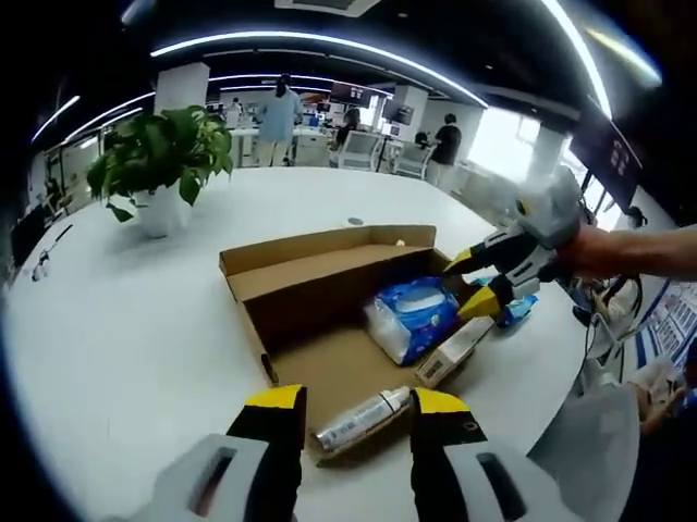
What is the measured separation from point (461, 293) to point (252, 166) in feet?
10.600

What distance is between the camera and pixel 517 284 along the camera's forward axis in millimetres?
193

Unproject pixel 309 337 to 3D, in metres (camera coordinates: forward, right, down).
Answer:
(0.279, -0.062, 0.068)

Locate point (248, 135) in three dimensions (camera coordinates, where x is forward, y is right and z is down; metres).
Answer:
(2.253, -1.419, -1.912)

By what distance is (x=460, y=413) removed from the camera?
0.256 ft

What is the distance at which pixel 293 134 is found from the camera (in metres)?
2.354

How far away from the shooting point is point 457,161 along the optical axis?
347.2 cm

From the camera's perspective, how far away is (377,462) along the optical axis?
177 mm

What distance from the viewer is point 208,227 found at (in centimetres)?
42.7

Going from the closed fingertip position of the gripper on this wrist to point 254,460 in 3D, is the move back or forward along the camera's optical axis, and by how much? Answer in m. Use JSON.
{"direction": "back", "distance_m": 0.083}

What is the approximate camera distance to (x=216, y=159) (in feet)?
1.231

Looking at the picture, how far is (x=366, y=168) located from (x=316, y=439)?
2.875 metres

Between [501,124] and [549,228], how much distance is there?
5.119m

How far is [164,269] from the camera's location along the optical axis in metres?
0.306

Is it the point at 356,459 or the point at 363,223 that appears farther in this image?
the point at 363,223

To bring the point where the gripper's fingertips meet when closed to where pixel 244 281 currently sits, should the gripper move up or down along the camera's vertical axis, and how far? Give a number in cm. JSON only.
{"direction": "up", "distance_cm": 5.3}

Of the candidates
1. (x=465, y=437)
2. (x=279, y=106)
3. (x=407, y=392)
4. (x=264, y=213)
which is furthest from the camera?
(x=279, y=106)

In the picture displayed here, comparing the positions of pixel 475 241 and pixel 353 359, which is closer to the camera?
pixel 353 359

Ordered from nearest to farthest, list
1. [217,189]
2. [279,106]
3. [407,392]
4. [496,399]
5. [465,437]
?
[465,437] < [407,392] < [496,399] < [217,189] < [279,106]

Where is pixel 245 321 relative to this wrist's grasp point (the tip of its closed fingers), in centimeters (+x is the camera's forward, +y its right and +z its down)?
(5.6, -9.6, -1.8)

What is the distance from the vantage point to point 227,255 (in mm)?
297

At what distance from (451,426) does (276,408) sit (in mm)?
66

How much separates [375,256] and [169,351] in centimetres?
31.3

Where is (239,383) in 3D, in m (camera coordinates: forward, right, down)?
(0.212, -0.133, 0.111)

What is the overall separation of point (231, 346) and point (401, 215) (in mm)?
581

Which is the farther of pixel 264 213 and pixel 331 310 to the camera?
pixel 264 213

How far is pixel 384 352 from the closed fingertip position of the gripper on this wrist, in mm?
168
